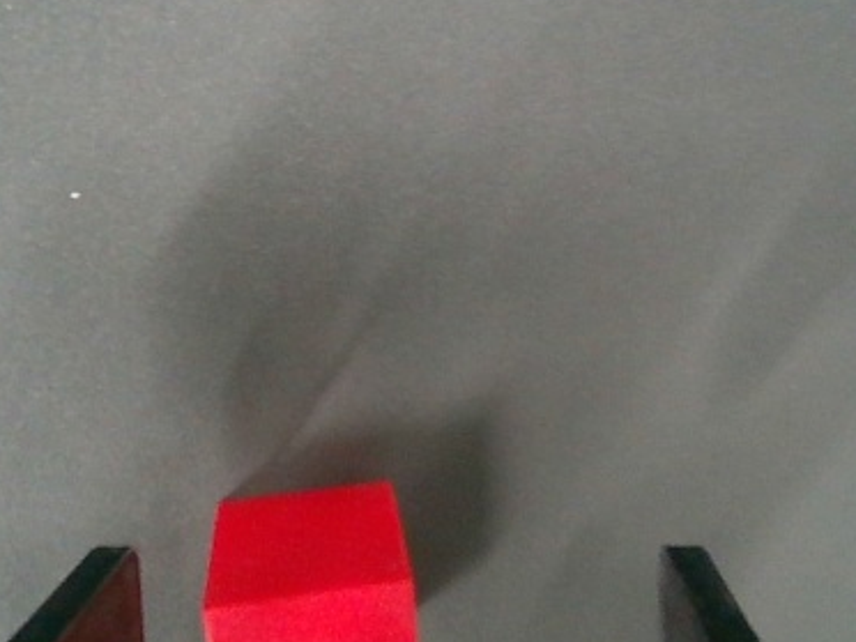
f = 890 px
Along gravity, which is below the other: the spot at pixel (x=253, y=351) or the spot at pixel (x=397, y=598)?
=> The spot at pixel (x=253, y=351) is lower.
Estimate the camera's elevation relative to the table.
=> The camera is at 0.163 metres.
